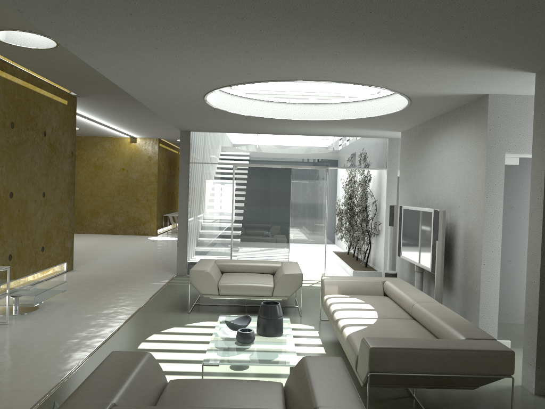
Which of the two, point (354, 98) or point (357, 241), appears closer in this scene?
point (354, 98)

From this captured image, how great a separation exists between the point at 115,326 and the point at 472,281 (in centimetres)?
406

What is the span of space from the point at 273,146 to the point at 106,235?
361 inches

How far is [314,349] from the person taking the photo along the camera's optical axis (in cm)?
489

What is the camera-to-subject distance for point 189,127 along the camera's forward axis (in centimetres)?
823

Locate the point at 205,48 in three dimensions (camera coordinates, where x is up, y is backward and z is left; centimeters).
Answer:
(120, -364, 51)

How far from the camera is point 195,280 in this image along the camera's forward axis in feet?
20.1

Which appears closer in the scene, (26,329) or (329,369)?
(329,369)

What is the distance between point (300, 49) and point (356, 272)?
615cm

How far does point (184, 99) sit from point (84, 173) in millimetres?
11449

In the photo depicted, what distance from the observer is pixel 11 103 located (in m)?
6.71

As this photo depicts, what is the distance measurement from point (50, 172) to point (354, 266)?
6.09 meters

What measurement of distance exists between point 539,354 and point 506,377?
0.89 m

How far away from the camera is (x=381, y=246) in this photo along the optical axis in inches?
359

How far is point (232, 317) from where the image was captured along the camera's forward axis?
5.29m

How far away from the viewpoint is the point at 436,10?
275 centimetres

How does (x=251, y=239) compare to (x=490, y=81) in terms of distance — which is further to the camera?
(x=251, y=239)

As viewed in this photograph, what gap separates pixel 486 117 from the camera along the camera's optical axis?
4919 millimetres

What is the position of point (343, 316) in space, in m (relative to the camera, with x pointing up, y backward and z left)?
(-1.10, -4.65, -0.69)

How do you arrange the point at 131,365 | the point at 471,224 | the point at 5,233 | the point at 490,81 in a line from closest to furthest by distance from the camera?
the point at 131,365, the point at 490,81, the point at 471,224, the point at 5,233

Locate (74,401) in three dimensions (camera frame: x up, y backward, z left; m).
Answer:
(-0.95, -2.26, 0.95)

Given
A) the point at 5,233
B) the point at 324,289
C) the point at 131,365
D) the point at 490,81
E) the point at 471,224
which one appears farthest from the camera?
the point at 5,233

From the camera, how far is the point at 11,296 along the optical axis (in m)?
5.99
